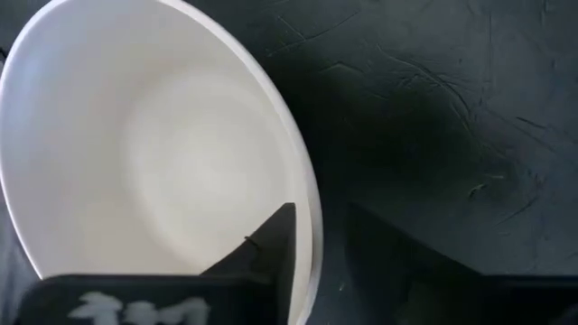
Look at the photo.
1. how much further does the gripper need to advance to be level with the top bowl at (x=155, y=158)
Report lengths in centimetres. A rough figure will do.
Ignoring sideways offset, the top bowl at (x=155, y=158) is ahead of the fingertips along the approach axis by 9 centimetres.
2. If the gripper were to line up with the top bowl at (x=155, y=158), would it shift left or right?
The lateral correction needed for the top bowl at (x=155, y=158) is to the left.
